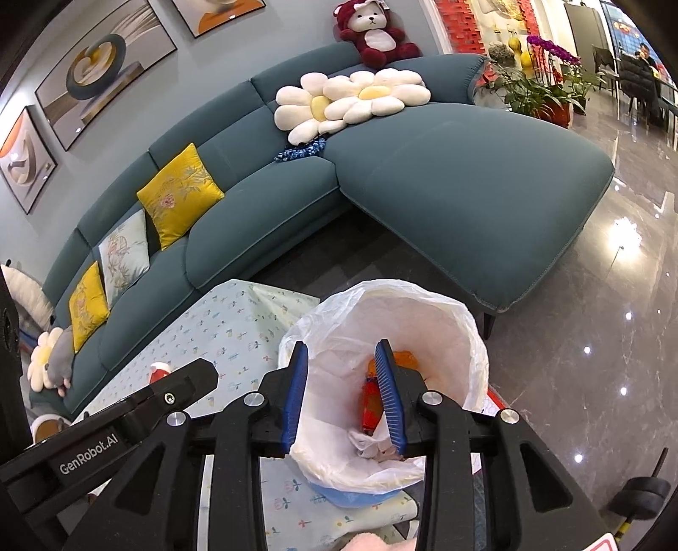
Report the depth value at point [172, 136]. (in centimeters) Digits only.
107.5

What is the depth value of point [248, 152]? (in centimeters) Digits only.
119.9

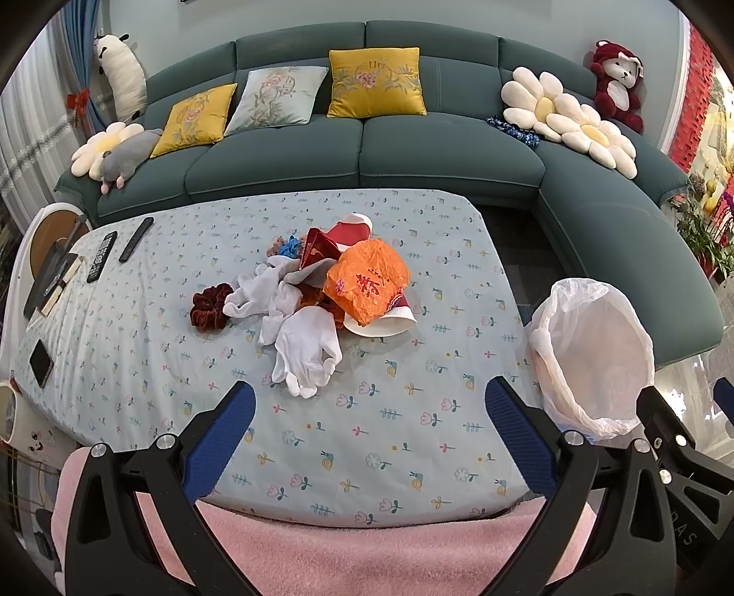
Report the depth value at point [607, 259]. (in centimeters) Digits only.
54.5

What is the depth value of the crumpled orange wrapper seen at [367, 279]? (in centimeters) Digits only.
32.5

